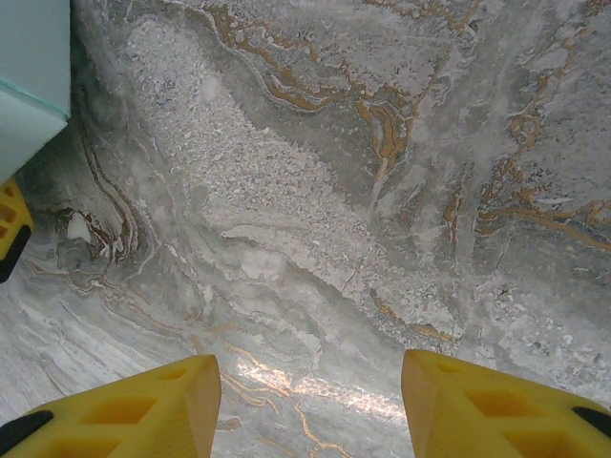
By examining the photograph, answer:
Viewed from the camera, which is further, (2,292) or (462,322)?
(2,292)

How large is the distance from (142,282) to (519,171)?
0.198 m

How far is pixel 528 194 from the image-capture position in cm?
13.7

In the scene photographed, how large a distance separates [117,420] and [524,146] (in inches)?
5.90

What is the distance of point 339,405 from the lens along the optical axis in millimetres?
172

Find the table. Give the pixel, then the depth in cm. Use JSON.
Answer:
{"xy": [305, 382], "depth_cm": 17.8}

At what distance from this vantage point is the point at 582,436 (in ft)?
0.183

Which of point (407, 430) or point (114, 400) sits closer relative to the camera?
point (114, 400)

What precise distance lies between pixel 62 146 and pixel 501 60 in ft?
0.813

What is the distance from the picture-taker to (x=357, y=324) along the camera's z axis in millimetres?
166

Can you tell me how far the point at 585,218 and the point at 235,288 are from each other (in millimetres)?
152

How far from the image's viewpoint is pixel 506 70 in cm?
13.7

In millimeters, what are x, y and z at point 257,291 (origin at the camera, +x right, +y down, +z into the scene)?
(-25, 31, 185)

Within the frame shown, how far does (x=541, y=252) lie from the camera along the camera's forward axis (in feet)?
0.448

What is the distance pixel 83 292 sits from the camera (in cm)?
23.6

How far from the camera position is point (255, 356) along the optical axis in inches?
7.42

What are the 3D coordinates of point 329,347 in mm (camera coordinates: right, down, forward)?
(11, 55, 172)

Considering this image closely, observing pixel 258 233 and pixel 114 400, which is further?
pixel 258 233
